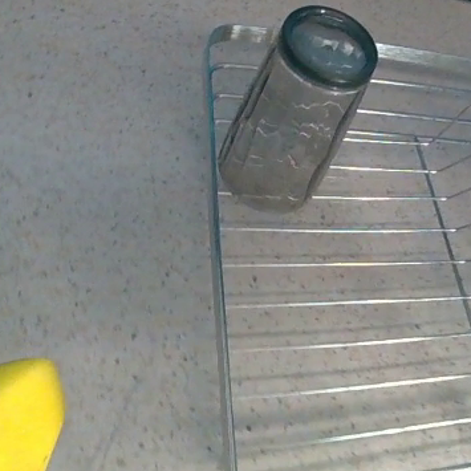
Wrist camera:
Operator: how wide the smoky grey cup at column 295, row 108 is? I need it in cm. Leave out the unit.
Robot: 6.8
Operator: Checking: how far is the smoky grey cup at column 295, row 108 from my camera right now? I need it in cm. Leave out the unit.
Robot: 31.0
